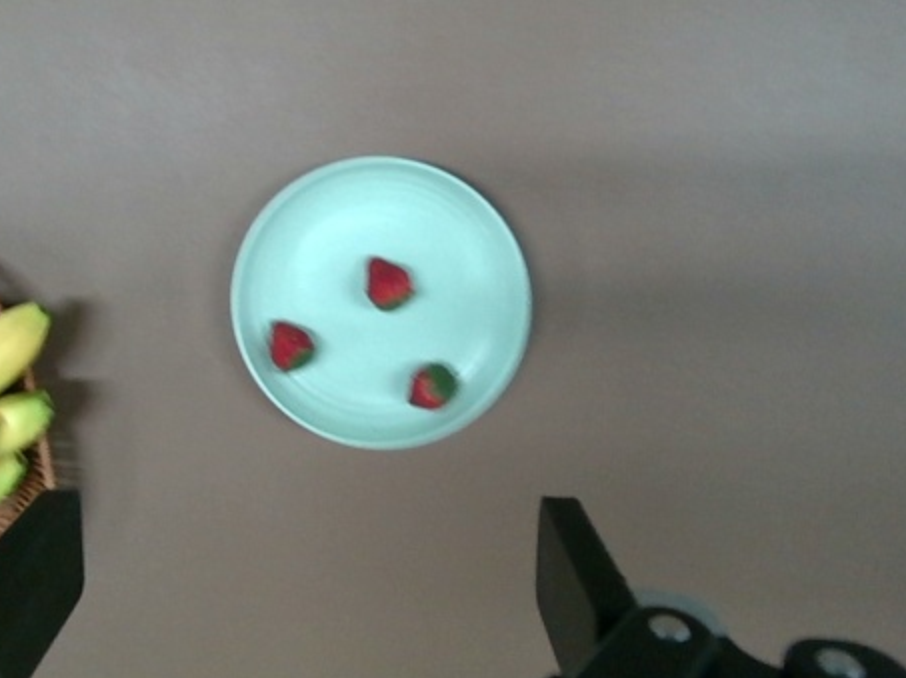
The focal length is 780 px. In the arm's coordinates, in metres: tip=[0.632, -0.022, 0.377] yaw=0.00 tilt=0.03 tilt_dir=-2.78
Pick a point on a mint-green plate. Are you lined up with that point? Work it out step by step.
Mint-green plate: pixel (361, 209)
Going straight down, the gripper lands at: (363, 284)
Gap right in the picture ≈ -0.001 m
Gap up in the picture ≈ 0.052 m
Picture right, in the arm's axes = (cos(yaw), sin(yaw)) = (cos(0.00), sin(0.00)) = (1.000, 0.000)
Picture up, in the arm's axes = (-sin(yaw), cos(yaw)) = (0.000, 1.000)
Move = gap right × picture right + gap up × picture up = -0.001 × (1.000, 0.000) + 0.052 × (0.000, 1.000) = (-0.001, 0.052) m
New position = tip + move = (0.632, -0.022) + (-0.001, 0.052) = (0.631, 0.030) m
Length of the move = √((-0.001)² + 0.052²) = 0.052 m
Lined up (within 0.02 m)? 0.052 ≥ 0.02, so no
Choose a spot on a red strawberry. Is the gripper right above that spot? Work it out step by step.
Red strawberry: pixel (391, 291)
Going straight down, the gripper lands at: (363, 284)
Gap right in the picture ≈ 0.018 m
Gap up in the picture ≈ -0.001 m
Picture right, in the arm's axes = (cos(yaw), sin(yaw)) = (cos(0.00), sin(0.00)) = (1.000, 0.000)
Picture up, in the arm's axes = (-sin(yaw), cos(yaw)) = (0.000, 1.000)
Move = gap right × picture right + gap up × picture up = 0.018 × (1.000, 0.000) + (-0.001) × (0.000, 1.000) = (0.018, -0.001) m
New position = tip + move = (0.632, -0.022) + (0.018, -0.001) = (0.650, -0.023) m
Length of the move = √(0.018² + (-0.001)²) = 0.018 m
Lined up (within 0.02 m)? 0.018 < 0.02, so yes
